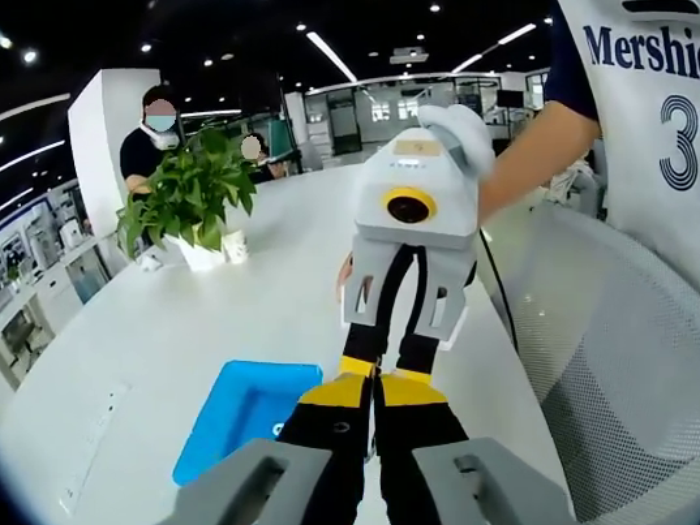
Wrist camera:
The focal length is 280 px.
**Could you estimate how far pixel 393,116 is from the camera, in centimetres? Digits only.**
460.5

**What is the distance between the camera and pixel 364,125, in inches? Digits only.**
185.5

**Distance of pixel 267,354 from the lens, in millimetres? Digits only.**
363

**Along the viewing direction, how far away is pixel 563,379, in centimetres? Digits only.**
21.3

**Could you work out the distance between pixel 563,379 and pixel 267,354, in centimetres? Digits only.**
37.7

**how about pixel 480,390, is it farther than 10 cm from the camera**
yes

